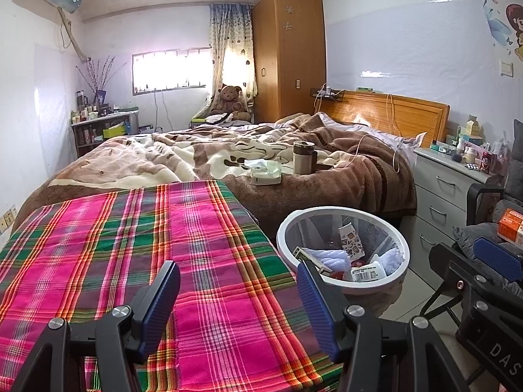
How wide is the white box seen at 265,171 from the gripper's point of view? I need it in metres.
around 0.106 meters
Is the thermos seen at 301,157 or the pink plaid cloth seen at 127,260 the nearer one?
the pink plaid cloth
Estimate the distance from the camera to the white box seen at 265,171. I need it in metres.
around 0.782 meters
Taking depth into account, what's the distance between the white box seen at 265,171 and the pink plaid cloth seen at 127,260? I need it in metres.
around 0.555 meters
